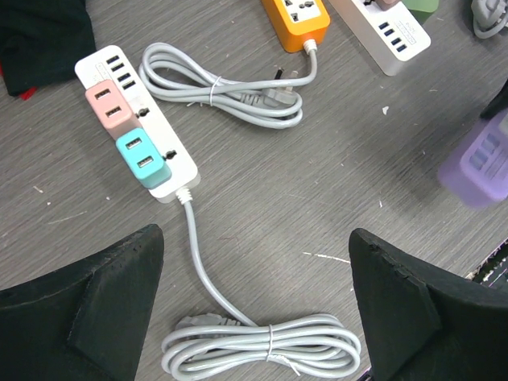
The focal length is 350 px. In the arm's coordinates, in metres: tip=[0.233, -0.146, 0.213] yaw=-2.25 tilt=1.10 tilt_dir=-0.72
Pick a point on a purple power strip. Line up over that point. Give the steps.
Purple power strip: pixel (485, 167)
Going straight down, the gripper lands at: (241, 254)
Offset right in the picture: about 0.200 m
Offset up in the picture: about 0.068 m
Picture right, in the arm's axes = (cos(yaw), sin(yaw)) = (cos(-2.25), sin(-2.25)) = (-0.628, -0.778)
Picture up, in the arm's axes = (-sin(yaw), cos(yaw)) = (0.778, -0.628)
Move = offset right * picture right + offset up * picture up = 0.200 * (-0.628, -0.778) + 0.068 * (0.778, -0.628) = (-0.073, -0.198) m
Target = tip + move = (0.233, -0.146) + (-0.073, -0.198) = (0.160, -0.344) m
Distance to move = sqrt((-0.073)^2 + (-0.198)^2) = 0.211 m
Lined up already (within 0.02 m)? 0.211 >= 0.02, so no
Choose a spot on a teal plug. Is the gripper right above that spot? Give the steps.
Teal plug: pixel (143, 159)
Going straight down, the gripper lands at: (241, 254)
Offset right in the picture: about -0.080 m
Offset up in the picture: about 0.069 m
Picture right, in the arm's axes = (cos(yaw), sin(yaw)) = (cos(-2.25), sin(-2.25)) = (-0.628, -0.778)
Picture up, in the arm's axes = (-sin(yaw), cos(yaw)) = (0.778, -0.628)
Move = offset right * picture right + offset up * picture up = -0.080 * (-0.628, -0.778) + 0.069 * (0.778, -0.628) = (0.104, 0.019) m
Target = tip + move = (0.233, -0.146) + (0.104, 0.019) = (0.337, -0.127) m
Distance to move = sqrt(0.104^2 + 0.019^2) = 0.106 m
Lined up (within 0.02 m)? 0.106 >= 0.02, so no
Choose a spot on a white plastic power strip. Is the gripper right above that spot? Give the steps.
White plastic power strip: pixel (105, 66)
Going straight down, the gripper lands at: (241, 254)
Offset right in the picture: about -0.134 m
Offset up in the picture: about 0.175 m
Picture right, in the arm's axes = (cos(yaw), sin(yaw)) = (cos(-2.25), sin(-2.25)) = (-0.628, -0.778)
Picture up, in the arm's axes = (-sin(yaw), cos(yaw)) = (0.778, -0.628)
Move = offset right * picture right + offset up * picture up = -0.134 * (-0.628, -0.778) + 0.175 * (0.778, -0.628) = (0.220, -0.006) m
Target = tip + move = (0.233, -0.146) + (0.220, -0.006) = (0.453, -0.152) m
Distance to move = sqrt(0.220^2 + (-0.006)^2) = 0.220 m
Lined up (within 0.02 m)? 0.220 >= 0.02, so no
